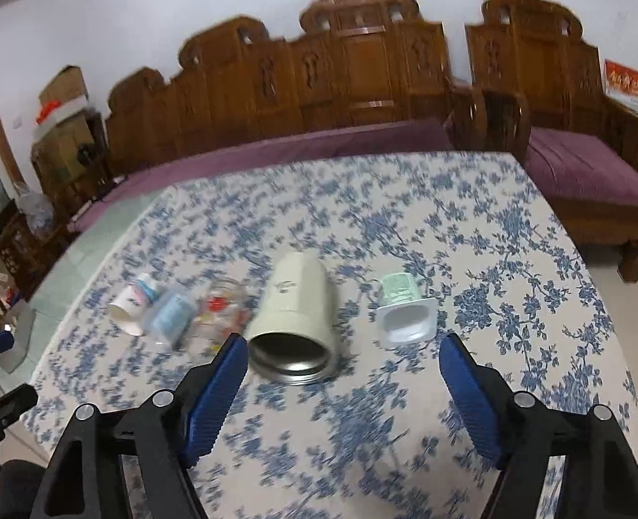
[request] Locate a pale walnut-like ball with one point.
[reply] I'd need a view that shows the pale walnut-like ball, and this one doesn't.
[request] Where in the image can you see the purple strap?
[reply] I don't see a purple strap.
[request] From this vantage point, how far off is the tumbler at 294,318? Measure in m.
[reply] Around 0.263 m
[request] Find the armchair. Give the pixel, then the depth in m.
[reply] 579,128, 0.879 m
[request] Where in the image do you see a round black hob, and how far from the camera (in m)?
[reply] The camera can't see the round black hob from here.
